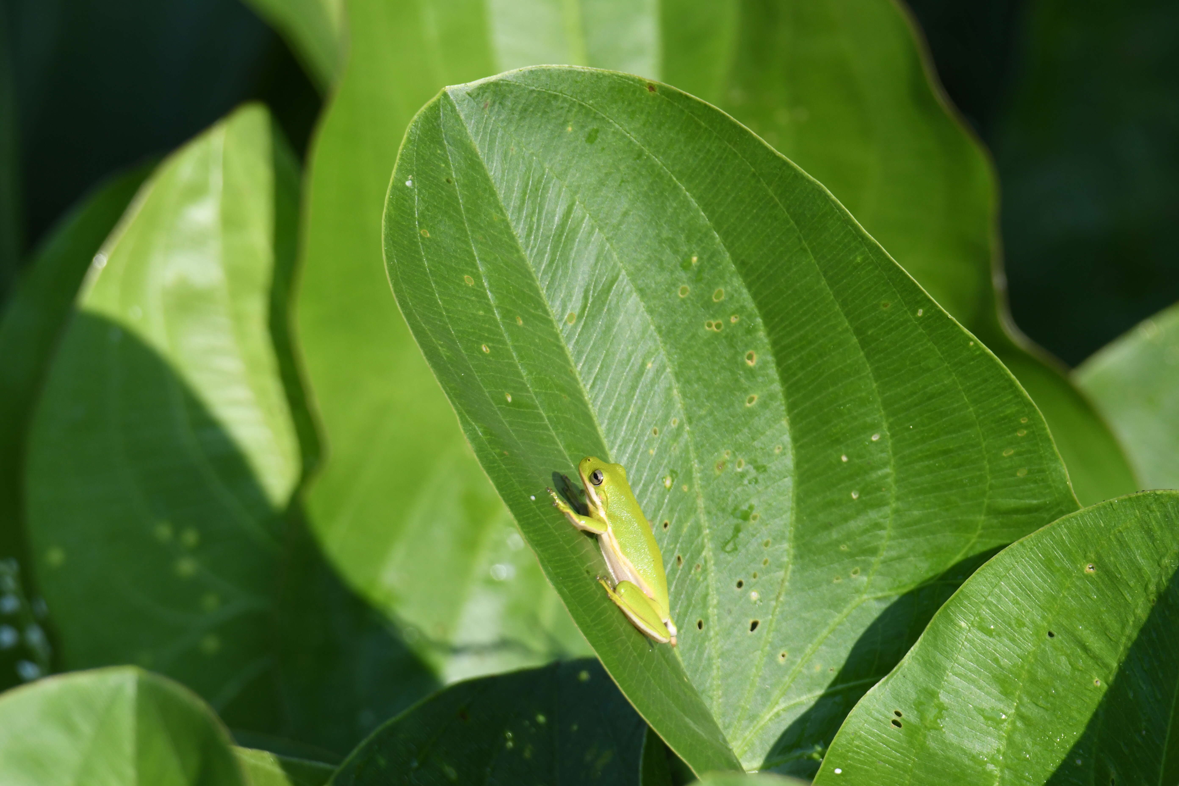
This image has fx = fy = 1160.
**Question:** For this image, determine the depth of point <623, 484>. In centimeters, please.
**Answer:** 20.2

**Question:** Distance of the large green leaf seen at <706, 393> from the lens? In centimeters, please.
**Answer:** 20.4

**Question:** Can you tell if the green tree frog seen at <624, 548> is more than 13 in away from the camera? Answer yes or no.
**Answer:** No

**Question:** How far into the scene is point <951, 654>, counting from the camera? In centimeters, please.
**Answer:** 18.9

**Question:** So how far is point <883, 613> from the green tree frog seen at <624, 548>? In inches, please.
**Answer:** 1.9

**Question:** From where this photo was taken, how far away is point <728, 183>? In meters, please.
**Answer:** 0.200

